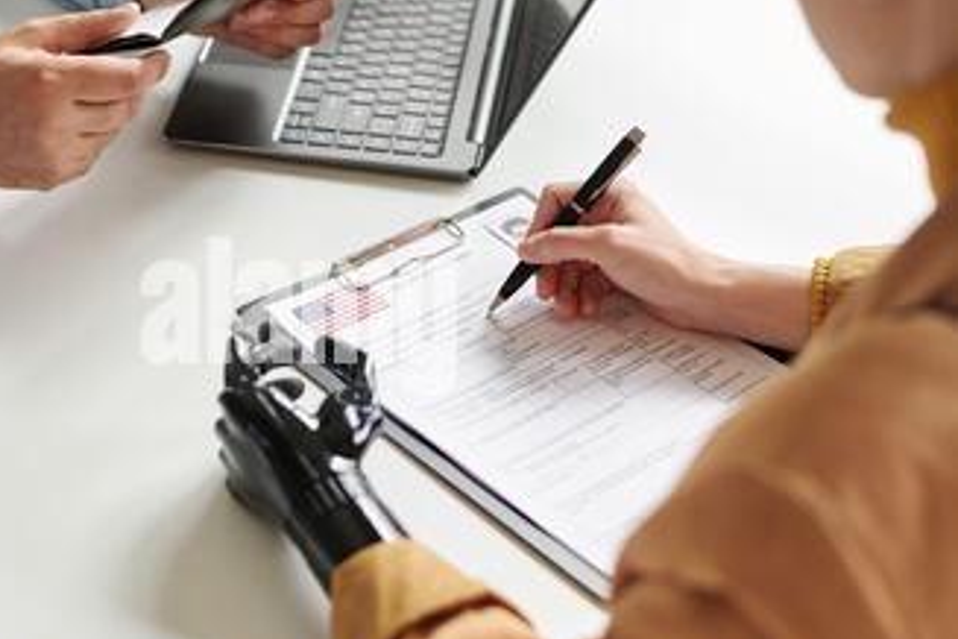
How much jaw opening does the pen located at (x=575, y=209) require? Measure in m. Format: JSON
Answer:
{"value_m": 0.01}
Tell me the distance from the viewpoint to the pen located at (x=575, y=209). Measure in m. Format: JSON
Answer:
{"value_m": 1.34}
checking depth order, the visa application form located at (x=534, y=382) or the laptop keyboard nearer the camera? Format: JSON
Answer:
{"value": "visa application form"}
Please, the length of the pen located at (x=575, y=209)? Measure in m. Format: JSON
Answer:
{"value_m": 0.14}
